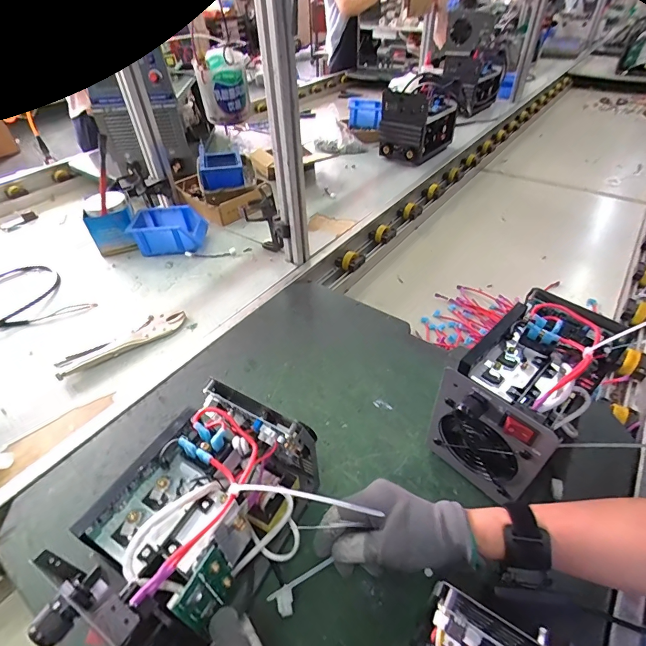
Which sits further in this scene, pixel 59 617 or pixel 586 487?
pixel 586 487

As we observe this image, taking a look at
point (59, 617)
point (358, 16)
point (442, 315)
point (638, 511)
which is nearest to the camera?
point (59, 617)

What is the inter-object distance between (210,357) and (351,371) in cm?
23.5

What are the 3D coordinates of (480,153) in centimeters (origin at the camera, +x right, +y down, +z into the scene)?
(57.5, -61.6, 138.2)

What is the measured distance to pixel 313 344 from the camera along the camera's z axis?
25.21 inches

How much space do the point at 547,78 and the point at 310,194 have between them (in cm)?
163.3

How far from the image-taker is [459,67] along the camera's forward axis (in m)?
1.519

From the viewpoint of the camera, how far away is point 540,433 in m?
0.332

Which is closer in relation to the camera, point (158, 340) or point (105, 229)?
point (158, 340)

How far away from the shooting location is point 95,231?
2.721ft

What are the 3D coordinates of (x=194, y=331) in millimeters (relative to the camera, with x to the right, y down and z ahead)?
(-229, 16, 677)

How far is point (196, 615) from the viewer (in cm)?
30.5

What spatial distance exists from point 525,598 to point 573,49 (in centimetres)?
282.1

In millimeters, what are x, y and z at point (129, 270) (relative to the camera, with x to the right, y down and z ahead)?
(-425, -116, 832)

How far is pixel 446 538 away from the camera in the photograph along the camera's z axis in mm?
336

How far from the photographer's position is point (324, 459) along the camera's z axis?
493mm

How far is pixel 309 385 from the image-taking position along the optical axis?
22.97 inches

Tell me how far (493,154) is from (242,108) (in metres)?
1.191

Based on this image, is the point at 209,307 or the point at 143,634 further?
the point at 209,307

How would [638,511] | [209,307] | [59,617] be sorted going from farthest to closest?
[209,307] → [638,511] → [59,617]

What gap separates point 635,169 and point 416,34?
5.175 ft

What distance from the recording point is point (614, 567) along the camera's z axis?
31.4 cm

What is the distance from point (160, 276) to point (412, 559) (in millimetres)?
712
